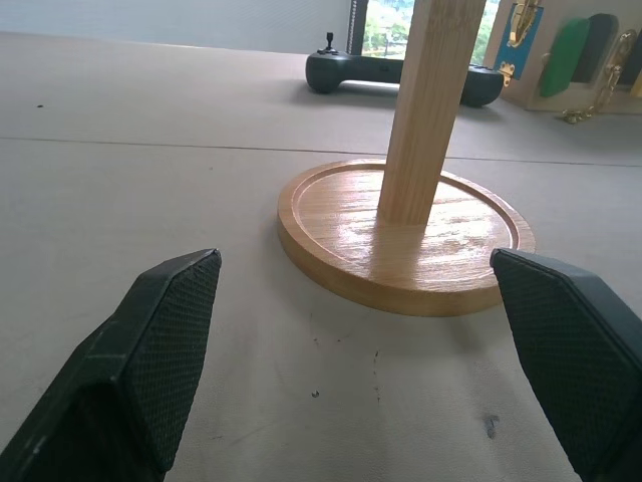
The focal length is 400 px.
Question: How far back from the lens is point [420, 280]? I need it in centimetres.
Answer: 14.6 cm

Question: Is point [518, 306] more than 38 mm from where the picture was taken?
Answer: yep

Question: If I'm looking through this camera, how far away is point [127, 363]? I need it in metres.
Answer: 0.058 m

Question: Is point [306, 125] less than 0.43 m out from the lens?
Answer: yep

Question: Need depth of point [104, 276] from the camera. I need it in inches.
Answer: 5.9 in

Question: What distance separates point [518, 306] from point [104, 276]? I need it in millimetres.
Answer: 142 mm

